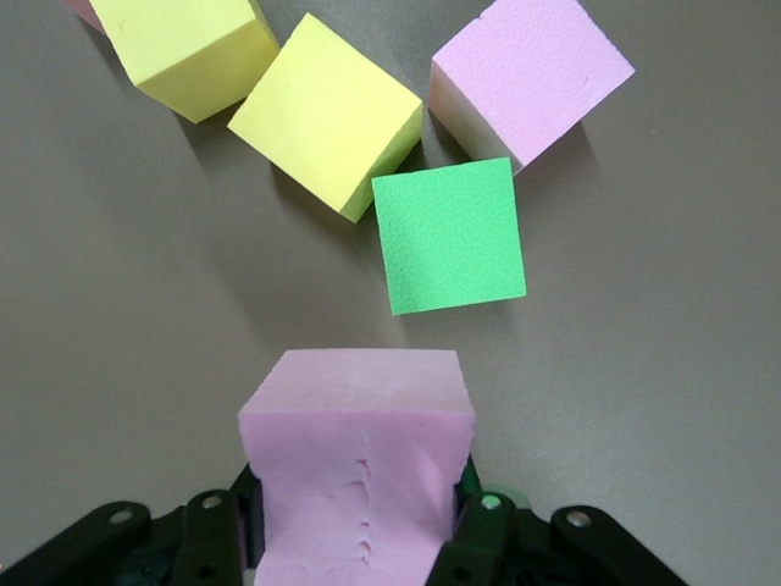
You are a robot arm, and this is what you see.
Would the pink block located at (356, 436) need a longer hook than the green block located at (448, 220) to pull it in to the camera?

No.

Which is horizontally closer to the image's right edge, the yellow cube located at (326, 115) or the green block located at (448, 220)?

The green block.

If the green block located at (448, 220) were pushed toward the left edge of the photo, would it get horizontally farther from the yellow cube located at (326, 115)?

No.

Cropping away the lower part of the picture bit by bit, which of the pink block located at (356, 436) or the green block located at (448, 220) is the last to remain?

The green block.

